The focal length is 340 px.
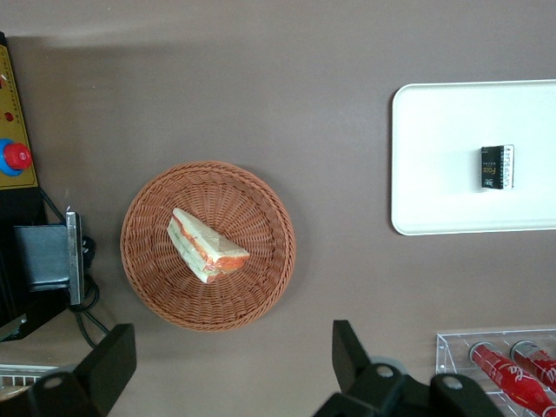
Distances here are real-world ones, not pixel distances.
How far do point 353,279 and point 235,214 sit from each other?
250 millimetres

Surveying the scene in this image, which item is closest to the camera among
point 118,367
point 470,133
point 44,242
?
point 118,367

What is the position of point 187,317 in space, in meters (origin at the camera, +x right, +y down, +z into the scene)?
(-0.168, 0.188, 0.604)

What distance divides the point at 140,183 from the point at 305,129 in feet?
1.02

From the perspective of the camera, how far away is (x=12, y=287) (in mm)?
529

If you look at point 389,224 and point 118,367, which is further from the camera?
point 389,224

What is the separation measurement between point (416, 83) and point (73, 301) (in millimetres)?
692

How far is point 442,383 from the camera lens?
9.6 cm

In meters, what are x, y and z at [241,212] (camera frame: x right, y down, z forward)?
(-0.071, -0.001, 0.611)

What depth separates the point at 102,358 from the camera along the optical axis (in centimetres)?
11.1

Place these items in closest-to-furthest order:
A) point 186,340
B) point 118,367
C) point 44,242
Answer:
point 118,367 < point 44,242 < point 186,340

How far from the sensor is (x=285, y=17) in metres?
0.57

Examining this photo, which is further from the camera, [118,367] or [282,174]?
[282,174]

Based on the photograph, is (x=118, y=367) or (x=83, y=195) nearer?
(x=118, y=367)

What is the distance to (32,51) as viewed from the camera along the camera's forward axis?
0.57 metres

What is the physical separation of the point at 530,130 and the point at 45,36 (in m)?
0.86

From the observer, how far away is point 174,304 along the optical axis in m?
0.61

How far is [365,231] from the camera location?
62.1 cm

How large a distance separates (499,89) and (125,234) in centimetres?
69.3

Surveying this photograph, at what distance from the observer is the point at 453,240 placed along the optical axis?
2.049 feet

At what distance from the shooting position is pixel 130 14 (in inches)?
22.36

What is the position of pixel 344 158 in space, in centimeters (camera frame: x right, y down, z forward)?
(11.5, -9.8, 60.3)

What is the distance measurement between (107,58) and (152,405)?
655 mm
